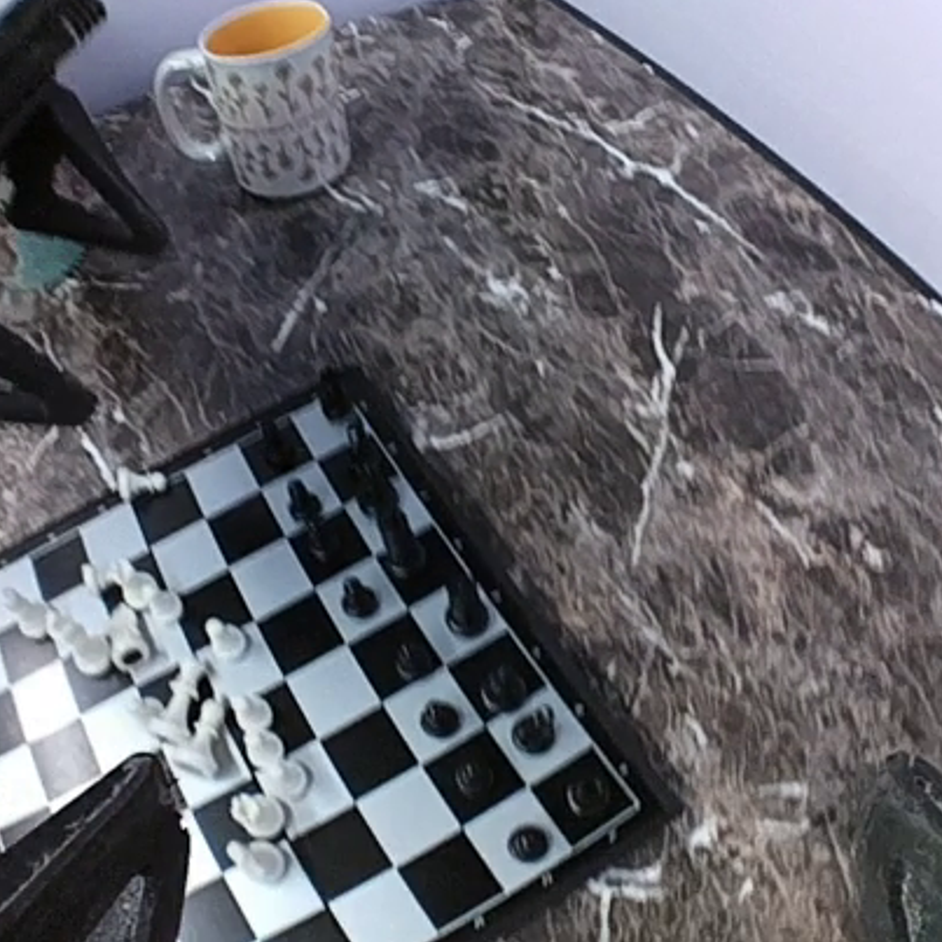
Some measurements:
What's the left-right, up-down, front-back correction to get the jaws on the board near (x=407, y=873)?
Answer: Left by 44 mm / down by 198 mm / forward by 109 mm
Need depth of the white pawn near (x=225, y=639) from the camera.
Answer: Approximately 328 mm
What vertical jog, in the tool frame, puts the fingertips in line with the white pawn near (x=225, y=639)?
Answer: Down by 146 mm
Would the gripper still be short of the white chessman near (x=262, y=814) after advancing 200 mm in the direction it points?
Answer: No
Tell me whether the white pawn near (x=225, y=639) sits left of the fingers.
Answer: Yes
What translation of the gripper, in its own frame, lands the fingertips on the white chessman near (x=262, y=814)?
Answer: Left by 102 mm / down by 179 mm / forward by 120 mm
